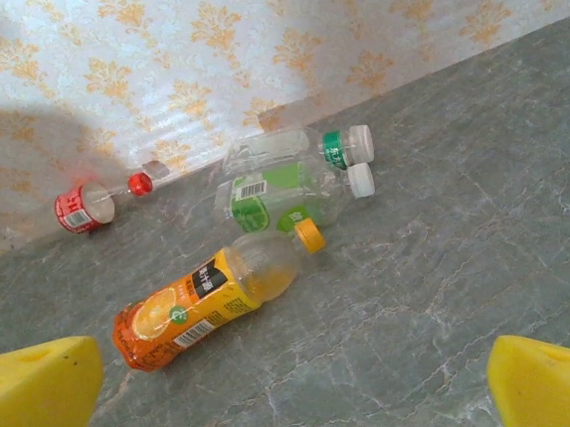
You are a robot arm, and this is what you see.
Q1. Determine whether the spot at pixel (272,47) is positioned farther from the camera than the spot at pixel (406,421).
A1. Yep

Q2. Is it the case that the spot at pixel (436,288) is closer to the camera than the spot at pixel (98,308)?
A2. Yep

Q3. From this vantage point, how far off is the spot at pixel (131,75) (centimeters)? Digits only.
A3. 45.4

